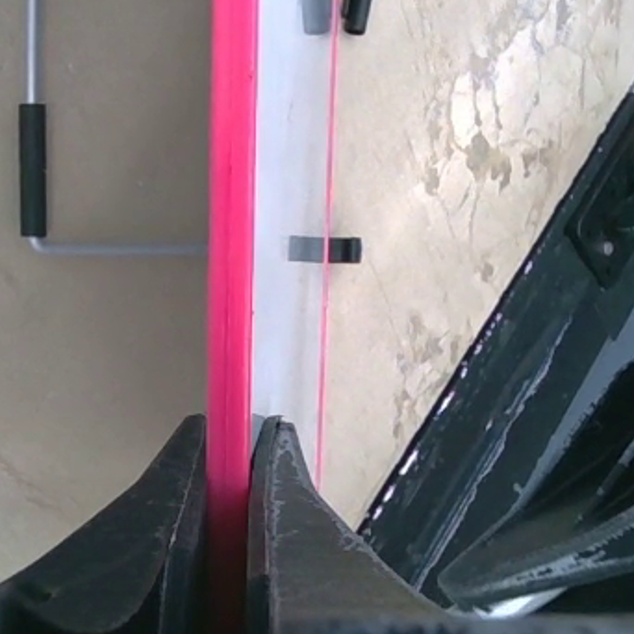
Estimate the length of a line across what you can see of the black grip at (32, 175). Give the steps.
Physical size ≈ 5.3 cm
Edge pixels: (31, 102), (34, 236)
Size in the image = √((34 − 31)² + (236 − 102)²) = 134 px
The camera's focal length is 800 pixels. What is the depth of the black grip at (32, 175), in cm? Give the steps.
Distance from the camera = focal length × physical size ÷ size in the image = 800 × 5.3 ÷ 134 = 31.6 cm
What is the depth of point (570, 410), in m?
0.595
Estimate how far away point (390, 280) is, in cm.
46.8
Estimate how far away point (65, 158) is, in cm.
33.3
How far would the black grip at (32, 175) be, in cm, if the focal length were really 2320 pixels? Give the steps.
Distance from the camera = focal length × physical size ÷ size in the image = 2320 × 5.3 ÷ 134 = 91.8 cm
